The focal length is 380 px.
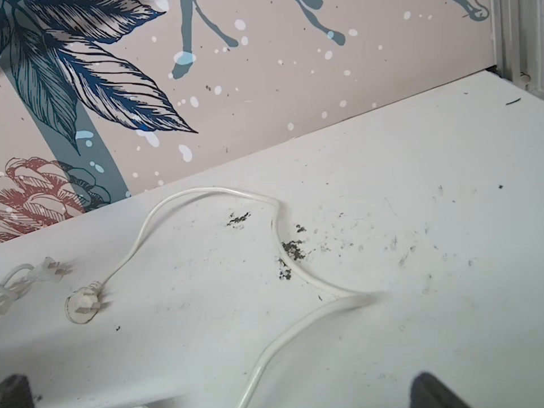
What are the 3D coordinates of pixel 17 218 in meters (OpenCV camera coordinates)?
(-0.440, 0.023, 0.603)

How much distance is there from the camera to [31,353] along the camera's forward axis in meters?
0.364

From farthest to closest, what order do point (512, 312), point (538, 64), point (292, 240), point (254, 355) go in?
point (538, 64) > point (292, 240) > point (254, 355) > point (512, 312)

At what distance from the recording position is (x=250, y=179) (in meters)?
0.487

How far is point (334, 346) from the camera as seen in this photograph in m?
0.280

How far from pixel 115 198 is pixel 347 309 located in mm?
442

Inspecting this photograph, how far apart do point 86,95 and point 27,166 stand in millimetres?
159

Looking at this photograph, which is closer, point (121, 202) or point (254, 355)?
point (254, 355)

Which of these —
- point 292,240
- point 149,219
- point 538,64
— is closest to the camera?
point 292,240

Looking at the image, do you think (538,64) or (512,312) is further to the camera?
(538,64)

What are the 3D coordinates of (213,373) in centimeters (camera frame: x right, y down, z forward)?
(-4.6, 11.7, 29.0)

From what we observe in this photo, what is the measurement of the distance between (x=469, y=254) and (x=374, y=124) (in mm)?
227

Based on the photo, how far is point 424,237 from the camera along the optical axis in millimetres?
331

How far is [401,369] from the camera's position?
25.6 cm

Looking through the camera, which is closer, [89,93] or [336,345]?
[336,345]

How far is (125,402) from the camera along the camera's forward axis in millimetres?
290

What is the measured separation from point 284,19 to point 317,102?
11.9cm

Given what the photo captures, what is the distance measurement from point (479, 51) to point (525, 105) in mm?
142

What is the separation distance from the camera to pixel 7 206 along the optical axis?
0.591 metres

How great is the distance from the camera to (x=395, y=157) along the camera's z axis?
426 millimetres

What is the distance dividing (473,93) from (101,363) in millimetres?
482

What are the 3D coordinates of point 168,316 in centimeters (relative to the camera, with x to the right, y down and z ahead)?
(-9.7, 9.6, 34.7)

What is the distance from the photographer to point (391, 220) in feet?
1.170
